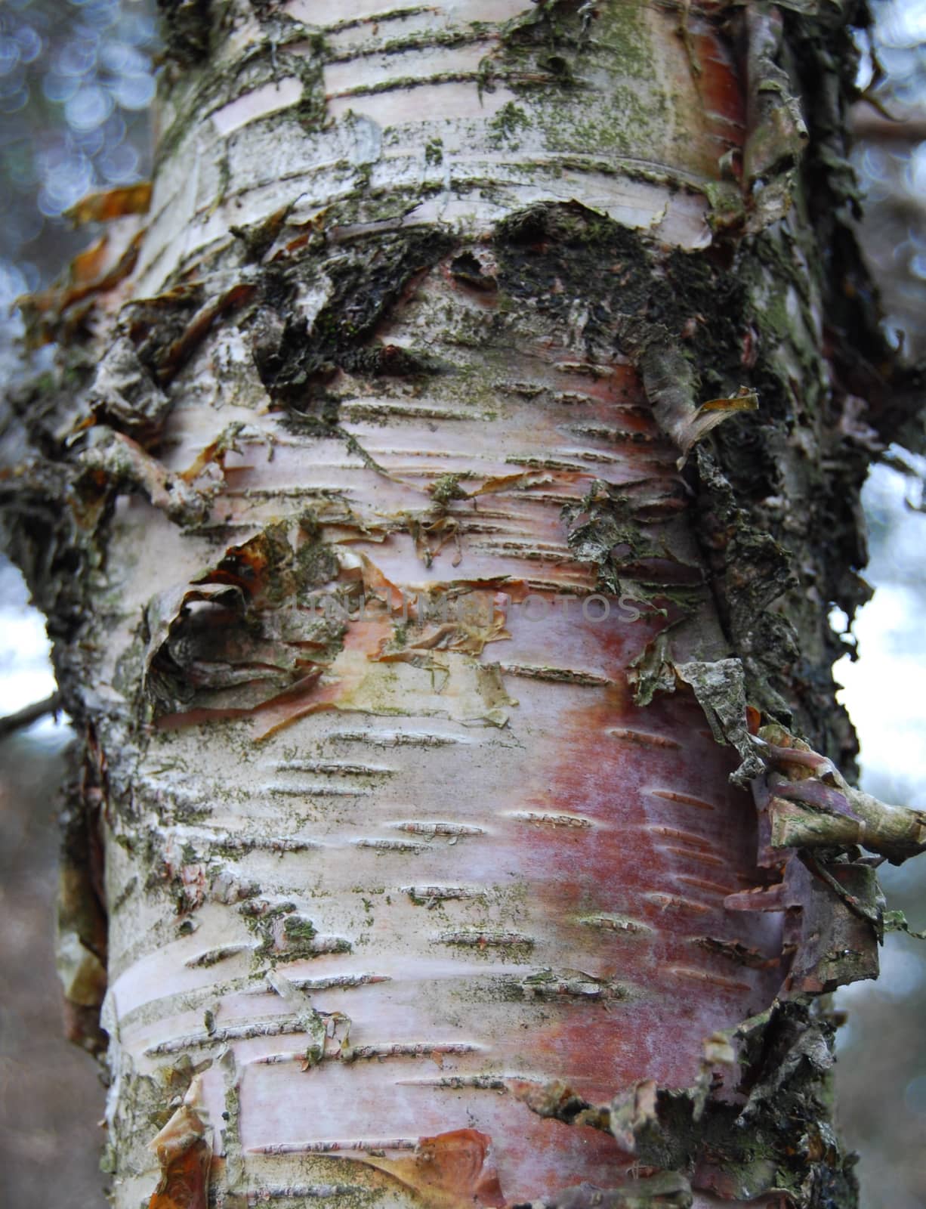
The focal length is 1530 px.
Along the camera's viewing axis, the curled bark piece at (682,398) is 433 mm out.
